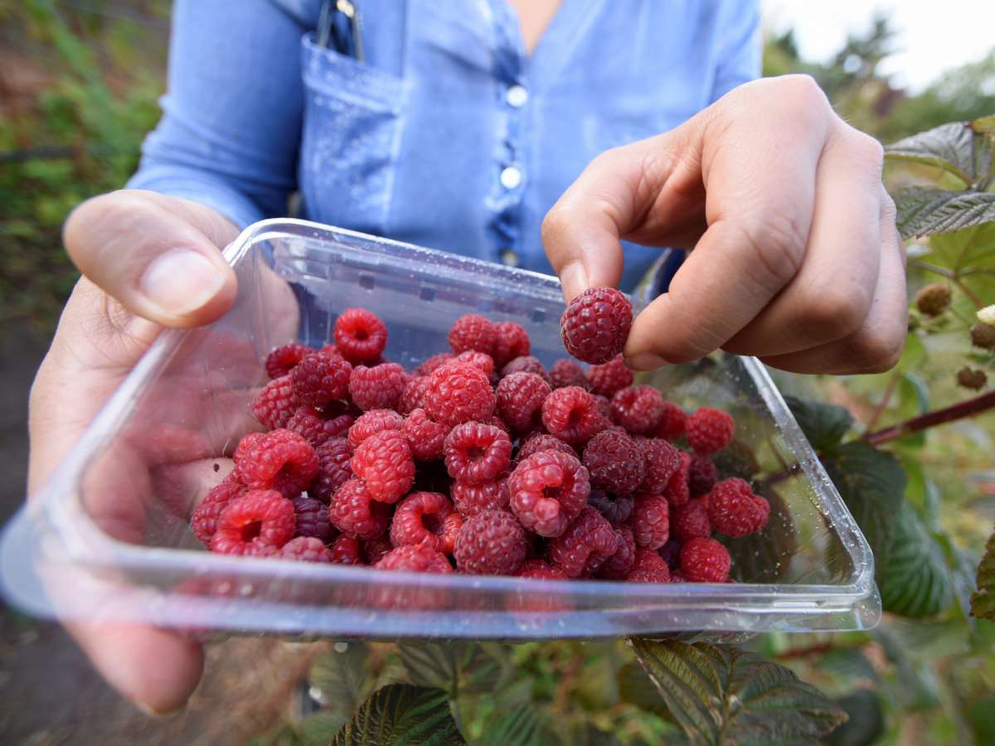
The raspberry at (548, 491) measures 2.4 cm across.
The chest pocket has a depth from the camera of 34.2 cm.
